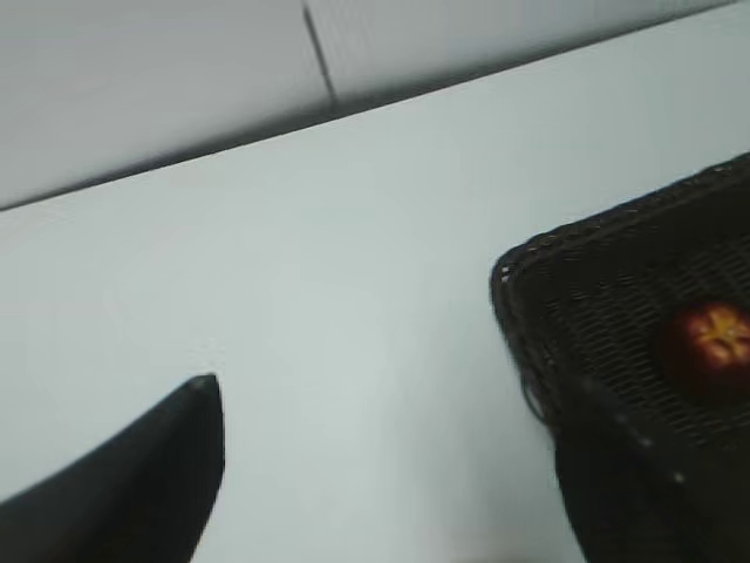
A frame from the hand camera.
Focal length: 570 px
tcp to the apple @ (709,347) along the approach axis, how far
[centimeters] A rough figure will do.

Around 24 centimeters.

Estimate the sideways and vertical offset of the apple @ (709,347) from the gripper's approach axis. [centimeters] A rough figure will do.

22 centimeters right; 12 centimeters down.

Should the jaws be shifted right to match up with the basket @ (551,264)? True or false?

True.

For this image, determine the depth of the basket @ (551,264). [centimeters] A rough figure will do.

Around 45 centimeters.

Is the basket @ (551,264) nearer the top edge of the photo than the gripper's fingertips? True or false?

True.

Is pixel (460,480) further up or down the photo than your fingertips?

Down.

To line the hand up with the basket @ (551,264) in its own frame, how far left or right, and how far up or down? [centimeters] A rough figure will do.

13 centimeters right; 9 centimeters down.

